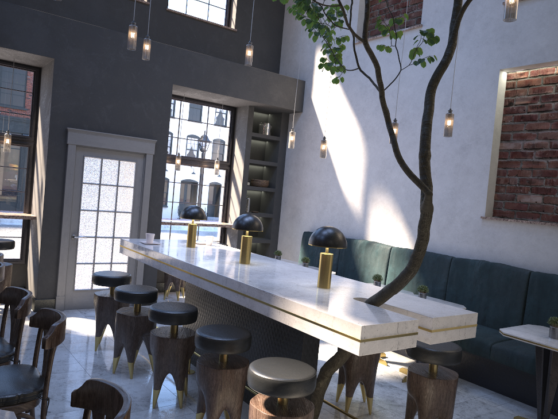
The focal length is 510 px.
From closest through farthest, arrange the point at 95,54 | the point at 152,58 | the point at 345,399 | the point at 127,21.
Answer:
the point at 345,399 → the point at 95,54 → the point at 152,58 → the point at 127,21

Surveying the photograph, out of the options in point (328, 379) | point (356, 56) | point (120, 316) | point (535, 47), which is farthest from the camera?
point (535, 47)

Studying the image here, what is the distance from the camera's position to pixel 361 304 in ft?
9.85

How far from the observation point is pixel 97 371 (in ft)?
14.4

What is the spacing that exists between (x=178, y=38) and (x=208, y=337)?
5715mm

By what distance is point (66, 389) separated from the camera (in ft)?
12.9

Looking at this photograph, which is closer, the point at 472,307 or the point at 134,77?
the point at 472,307

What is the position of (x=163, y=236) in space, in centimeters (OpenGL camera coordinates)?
(-176, -41, -776)

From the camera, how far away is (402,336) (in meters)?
2.66

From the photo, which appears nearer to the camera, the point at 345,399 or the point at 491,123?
the point at 345,399

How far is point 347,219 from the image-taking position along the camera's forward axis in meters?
7.23

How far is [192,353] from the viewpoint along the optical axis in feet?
12.6

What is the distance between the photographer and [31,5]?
6.45 meters

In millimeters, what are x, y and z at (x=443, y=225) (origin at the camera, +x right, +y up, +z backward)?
(1918, -188, -5941)

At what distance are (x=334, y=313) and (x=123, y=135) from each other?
463 cm

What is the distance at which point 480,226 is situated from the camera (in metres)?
5.56

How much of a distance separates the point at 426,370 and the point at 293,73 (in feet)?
19.8

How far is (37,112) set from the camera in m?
6.59

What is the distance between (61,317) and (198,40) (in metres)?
5.92

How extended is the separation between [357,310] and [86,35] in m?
5.08

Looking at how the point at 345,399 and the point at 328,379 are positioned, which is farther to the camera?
the point at 345,399

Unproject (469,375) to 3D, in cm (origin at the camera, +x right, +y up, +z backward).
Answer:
(186, -162, -496)

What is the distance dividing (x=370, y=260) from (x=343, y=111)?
7.43 feet
